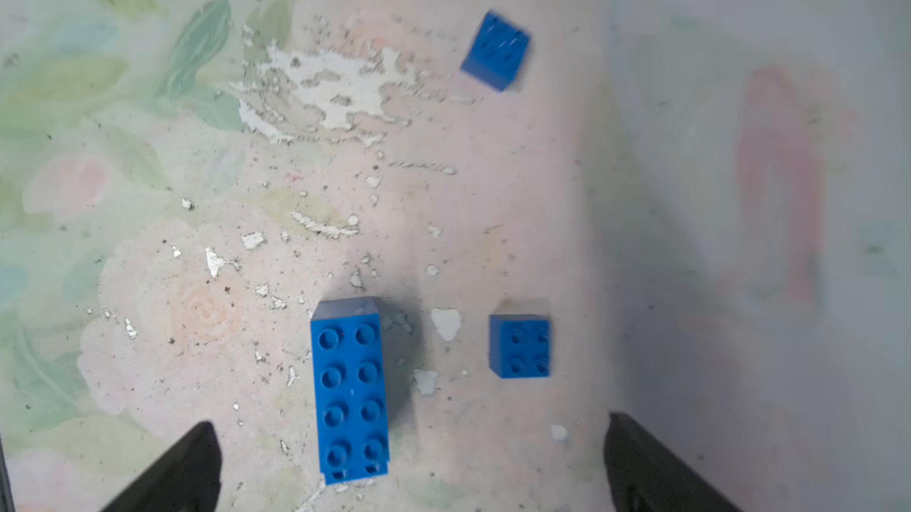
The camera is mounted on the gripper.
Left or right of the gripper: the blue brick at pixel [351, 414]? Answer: left
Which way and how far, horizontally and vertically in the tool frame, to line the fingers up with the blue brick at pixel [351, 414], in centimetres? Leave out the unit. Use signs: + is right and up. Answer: -2.4, -7.1
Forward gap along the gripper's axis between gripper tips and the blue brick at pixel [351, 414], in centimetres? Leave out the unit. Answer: 5.9
